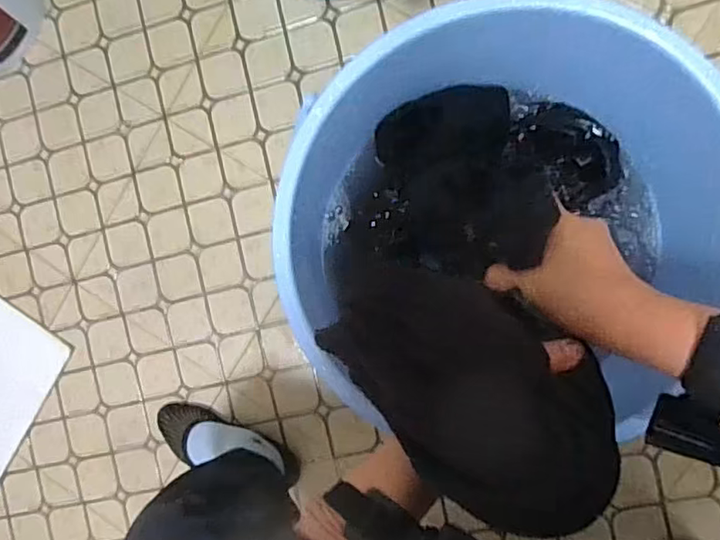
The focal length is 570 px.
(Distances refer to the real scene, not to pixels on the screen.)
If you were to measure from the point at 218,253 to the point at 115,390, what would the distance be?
278 mm

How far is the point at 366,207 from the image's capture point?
61.5 cm

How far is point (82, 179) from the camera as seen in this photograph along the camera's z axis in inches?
34.60

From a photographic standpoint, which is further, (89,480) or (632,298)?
(89,480)

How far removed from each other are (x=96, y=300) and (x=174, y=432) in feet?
0.83

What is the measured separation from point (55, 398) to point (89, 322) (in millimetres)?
140

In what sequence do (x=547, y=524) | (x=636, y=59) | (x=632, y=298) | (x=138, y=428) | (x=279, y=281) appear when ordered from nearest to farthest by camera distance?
1. (x=547, y=524)
2. (x=632, y=298)
3. (x=279, y=281)
4. (x=636, y=59)
5. (x=138, y=428)

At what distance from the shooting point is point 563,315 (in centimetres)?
39.3

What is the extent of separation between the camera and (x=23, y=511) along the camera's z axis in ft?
2.81

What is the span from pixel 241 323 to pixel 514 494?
59.2 centimetres

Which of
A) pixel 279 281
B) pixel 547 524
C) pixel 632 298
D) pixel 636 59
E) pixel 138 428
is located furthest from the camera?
pixel 138 428

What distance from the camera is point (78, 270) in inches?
34.46

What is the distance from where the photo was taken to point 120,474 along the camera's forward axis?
0.84 m

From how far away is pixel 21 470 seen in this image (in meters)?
0.85

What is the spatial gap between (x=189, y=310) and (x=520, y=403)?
619mm

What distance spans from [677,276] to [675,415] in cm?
23.2

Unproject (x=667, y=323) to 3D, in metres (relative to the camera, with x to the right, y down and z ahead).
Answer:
(0.178, 0.034, 0.355)

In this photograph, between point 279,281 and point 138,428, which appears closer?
point 279,281

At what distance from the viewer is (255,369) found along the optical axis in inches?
33.26

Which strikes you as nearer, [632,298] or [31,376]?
[632,298]

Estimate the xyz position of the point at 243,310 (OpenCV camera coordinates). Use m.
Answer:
(-0.184, 0.064, 0.859)

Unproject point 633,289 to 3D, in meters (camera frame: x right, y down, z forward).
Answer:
(0.166, 0.014, 0.373)

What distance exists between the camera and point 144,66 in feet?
2.92
